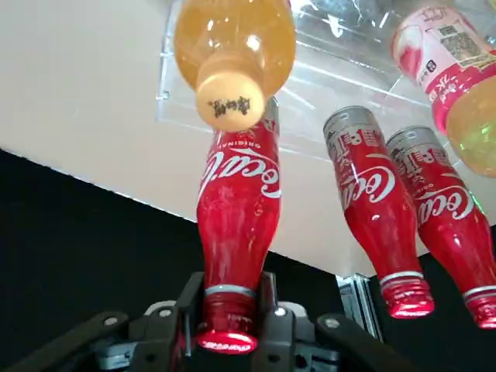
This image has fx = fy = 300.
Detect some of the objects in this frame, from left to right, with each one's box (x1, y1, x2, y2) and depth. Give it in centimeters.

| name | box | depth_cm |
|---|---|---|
| pink label drink bottle | [174, 0, 296, 131] | 12.2 |
| pink label drink bottle | [391, 5, 496, 177] | 25.2 |

